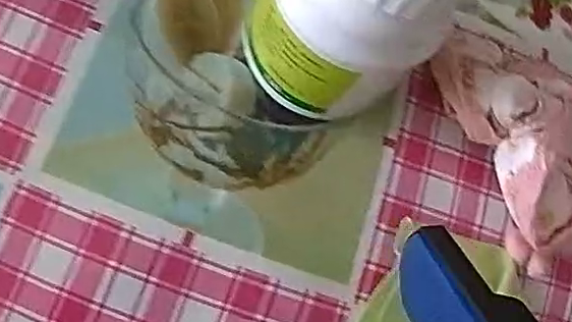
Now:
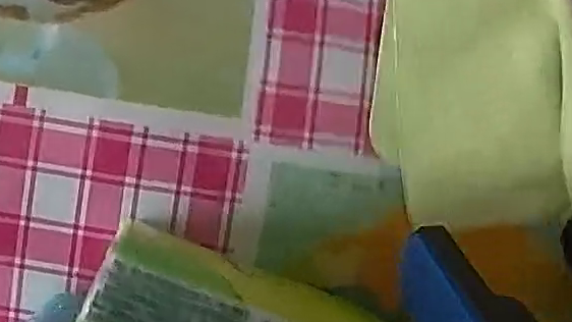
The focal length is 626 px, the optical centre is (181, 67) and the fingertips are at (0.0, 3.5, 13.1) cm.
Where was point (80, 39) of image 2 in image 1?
[241, 205]
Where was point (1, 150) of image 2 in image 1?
[163, 276]
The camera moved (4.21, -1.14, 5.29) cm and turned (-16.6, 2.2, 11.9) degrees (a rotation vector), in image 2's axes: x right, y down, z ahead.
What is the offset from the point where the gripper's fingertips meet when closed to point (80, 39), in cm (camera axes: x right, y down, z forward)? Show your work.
Same point in image 1: (241, 205)
Lens distortion: small
Without the rotation = (241, 205) rotated by (16.6, -2.2, -11.9) degrees = (224, 10)
Shift in x = 224 - 80 = 144 px
Pixels from centre = 224 - 181 = 43 px
Depth = (focal length * move right - pixels from centre * move ahead) / shift = (626 * 4.21 - 43 * 5.29) / 144 = (2635.46 - 227.47) / 144 = 2407.99 / 144 = 16.7 cm
Right of the camera = (x - centre x) * depth / focal length = (80 - 181) * 16.7 / 626 = -2.7 cm
Down from the camera = (y - centre y) * depth / focal length = (39 - 67) * 16.7 / 626 = -0.7 cm
From the fingertips = (right, down, depth) - fingertips = (-2.7, -0.7, 16.7) - (0.0, 3.5, 13.1) = (-2.7, -4.2, 3.6) cm
Between the fingers? no
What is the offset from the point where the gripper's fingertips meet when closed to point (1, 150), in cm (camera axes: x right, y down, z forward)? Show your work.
Same point in image 1: (163, 276)
Lens distortion: small
Without the rotation = (163, 276) rotated by (16.6, -2.2, -11.9) degrees = (164, 90)
Shift in x = 164 - 1 = 163 px
Pixels from centre = 164 - 181 = -17 px
Depth = (focal length * move right - pixels from centre * move ahead) / shift = (626 * 4.21 - (-17) * 5.29) / 163 = (2635.46 - (-89.93)) / 163 = 2725.39 / 163 = 16.7 cm
Right of the camera: about -5.0 cm
Down from the camera: about 2.3 cm
From the fingertips = (right, down, depth) - fingertips = (-5.0, 2.3, 16.7) - (0.0, 3.5, 13.1) = (-5.0, -1.2, 3.6) cm
Between the fingers? no
